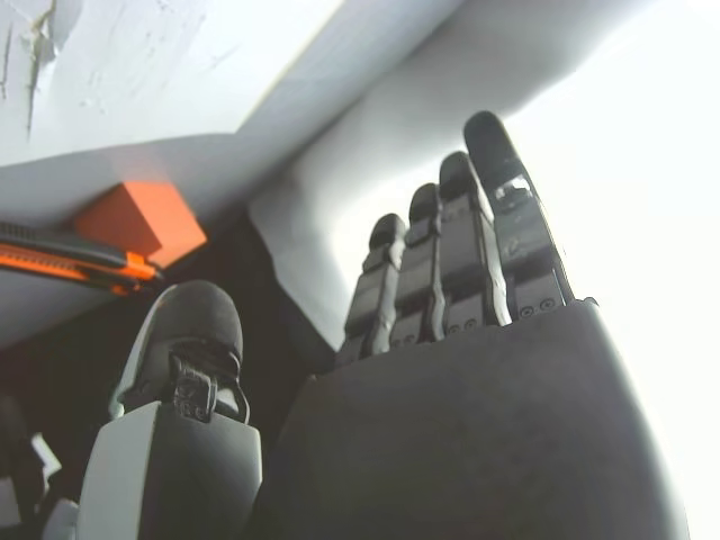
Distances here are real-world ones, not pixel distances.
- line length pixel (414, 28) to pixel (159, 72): 0.217 m
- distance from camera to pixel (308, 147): 0.449 m
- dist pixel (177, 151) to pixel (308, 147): 0.197 m
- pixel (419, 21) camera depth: 0.303 m
